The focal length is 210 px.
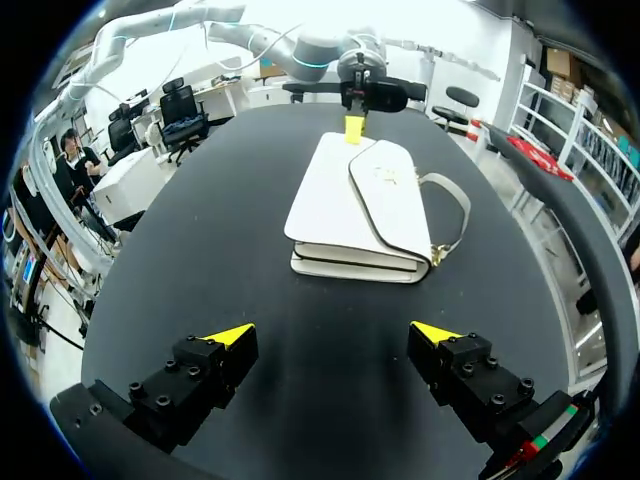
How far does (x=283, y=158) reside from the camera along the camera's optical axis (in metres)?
0.35

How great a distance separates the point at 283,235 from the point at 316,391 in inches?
6.61

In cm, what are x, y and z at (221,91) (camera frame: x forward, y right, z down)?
(209.3, -156.9, -223.5)

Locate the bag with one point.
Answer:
(350,210)

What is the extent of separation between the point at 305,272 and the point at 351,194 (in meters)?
0.09

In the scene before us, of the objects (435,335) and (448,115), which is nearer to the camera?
(435,335)

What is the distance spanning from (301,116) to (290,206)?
41.3 cm

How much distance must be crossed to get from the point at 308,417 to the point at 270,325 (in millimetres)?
88

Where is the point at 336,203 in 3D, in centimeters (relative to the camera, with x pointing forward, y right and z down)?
(18.4, 0.4, -4.0)

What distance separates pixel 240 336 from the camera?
0.305 feet

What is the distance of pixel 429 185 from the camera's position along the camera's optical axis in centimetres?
31.9

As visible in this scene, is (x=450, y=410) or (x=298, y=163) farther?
(x=298, y=163)

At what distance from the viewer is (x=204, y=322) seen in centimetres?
16.9

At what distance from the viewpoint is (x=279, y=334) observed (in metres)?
0.17

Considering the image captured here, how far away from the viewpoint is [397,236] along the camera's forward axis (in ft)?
0.55

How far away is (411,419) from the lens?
12.3 centimetres

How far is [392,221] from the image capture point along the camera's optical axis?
175mm

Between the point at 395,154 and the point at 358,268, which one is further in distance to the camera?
the point at 395,154
